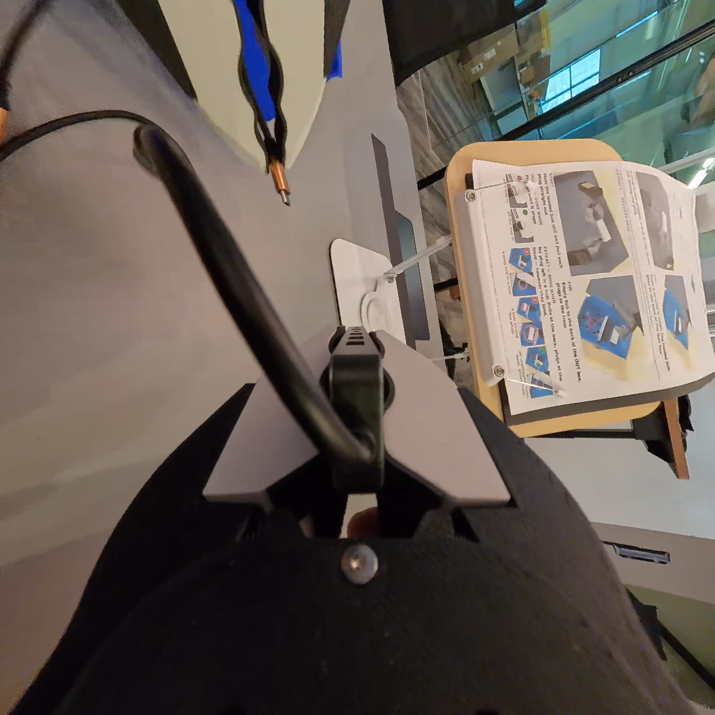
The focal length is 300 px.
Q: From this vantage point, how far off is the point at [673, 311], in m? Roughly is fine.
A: 0.38 m
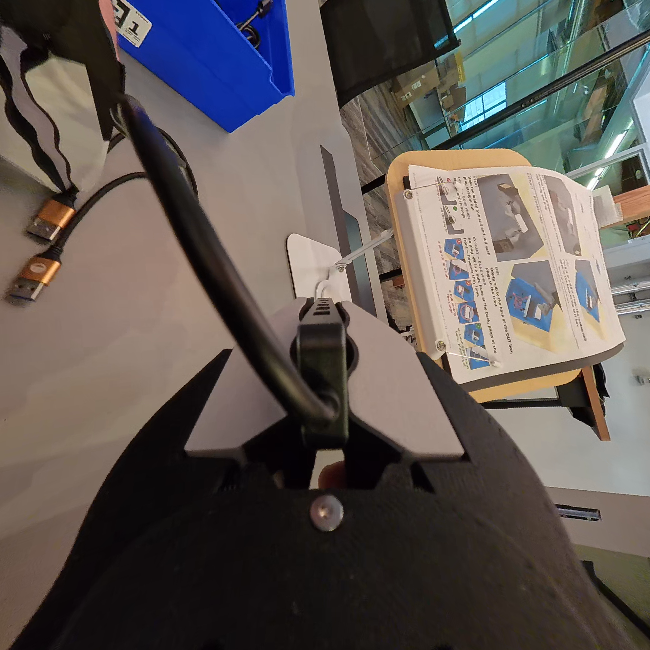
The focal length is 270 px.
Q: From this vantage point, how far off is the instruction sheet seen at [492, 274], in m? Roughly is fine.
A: 0.36 m
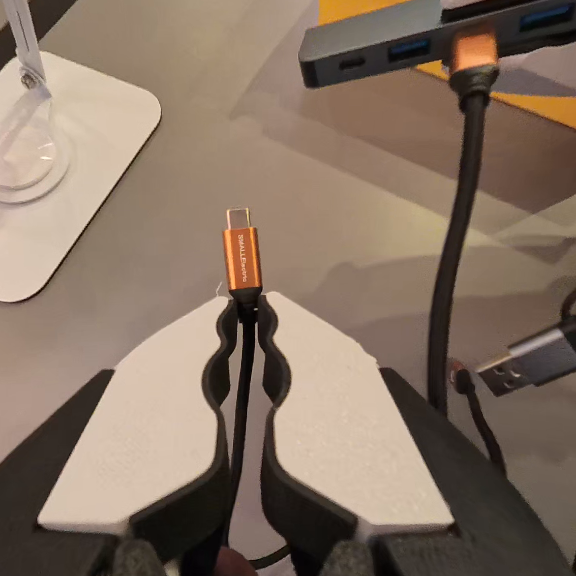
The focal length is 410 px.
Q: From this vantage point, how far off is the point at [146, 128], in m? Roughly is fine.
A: 0.37 m
